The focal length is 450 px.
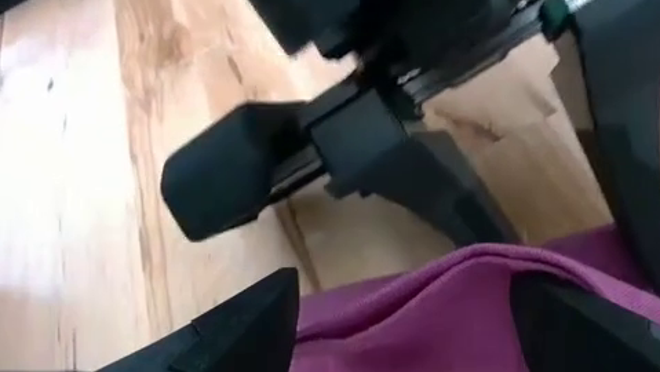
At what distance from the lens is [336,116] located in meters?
0.128

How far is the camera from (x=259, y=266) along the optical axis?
0.578 ft

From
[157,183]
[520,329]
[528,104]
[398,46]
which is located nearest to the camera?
[520,329]

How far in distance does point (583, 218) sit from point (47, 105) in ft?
0.964

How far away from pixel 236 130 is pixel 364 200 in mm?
62

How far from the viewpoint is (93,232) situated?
0.217 meters

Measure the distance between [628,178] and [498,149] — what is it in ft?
0.181

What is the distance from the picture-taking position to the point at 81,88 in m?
0.278

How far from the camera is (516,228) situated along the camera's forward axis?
0.146 metres

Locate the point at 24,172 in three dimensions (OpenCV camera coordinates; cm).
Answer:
(-16.6, -0.7, 25.7)

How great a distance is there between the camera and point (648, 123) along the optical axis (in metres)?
0.110

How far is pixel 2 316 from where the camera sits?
0.211m

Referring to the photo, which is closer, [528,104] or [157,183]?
[528,104]

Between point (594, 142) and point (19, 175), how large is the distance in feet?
0.914

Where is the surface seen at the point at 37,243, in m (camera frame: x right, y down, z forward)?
(-0.141, 0.028, 0.227)

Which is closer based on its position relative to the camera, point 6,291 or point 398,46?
point 398,46

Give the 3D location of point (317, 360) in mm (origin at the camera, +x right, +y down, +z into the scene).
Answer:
(-4, 58, 147)

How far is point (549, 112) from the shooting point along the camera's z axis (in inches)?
6.49

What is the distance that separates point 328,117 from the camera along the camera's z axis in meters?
0.129

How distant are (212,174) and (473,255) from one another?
7.8 cm

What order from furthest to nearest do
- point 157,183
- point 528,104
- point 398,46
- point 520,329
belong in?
point 157,183
point 528,104
point 398,46
point 520,329

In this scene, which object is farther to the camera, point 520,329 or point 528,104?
point 528,104

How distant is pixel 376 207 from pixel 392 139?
5.3cm
